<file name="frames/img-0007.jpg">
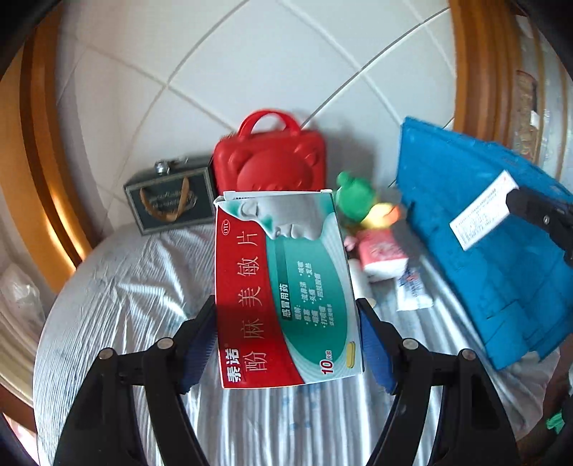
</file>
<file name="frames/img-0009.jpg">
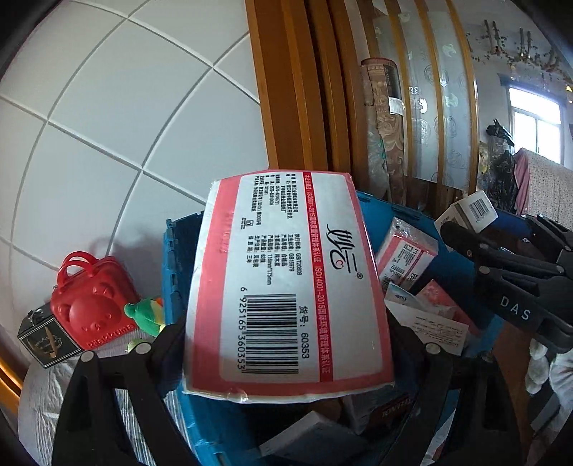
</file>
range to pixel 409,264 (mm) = 284
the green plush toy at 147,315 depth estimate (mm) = 422
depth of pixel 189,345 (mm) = 77
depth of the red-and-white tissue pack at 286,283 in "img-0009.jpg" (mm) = 91
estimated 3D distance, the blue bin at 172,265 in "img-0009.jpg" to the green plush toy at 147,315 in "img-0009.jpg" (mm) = 260
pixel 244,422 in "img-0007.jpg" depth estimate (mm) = 216
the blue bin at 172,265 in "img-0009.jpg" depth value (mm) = 279
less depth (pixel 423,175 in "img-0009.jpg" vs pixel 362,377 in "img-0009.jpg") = pixel 362,377 in "img-0009.jpg"
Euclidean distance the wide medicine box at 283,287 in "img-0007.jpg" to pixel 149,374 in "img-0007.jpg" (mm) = 70
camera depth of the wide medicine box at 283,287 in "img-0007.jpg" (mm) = 102
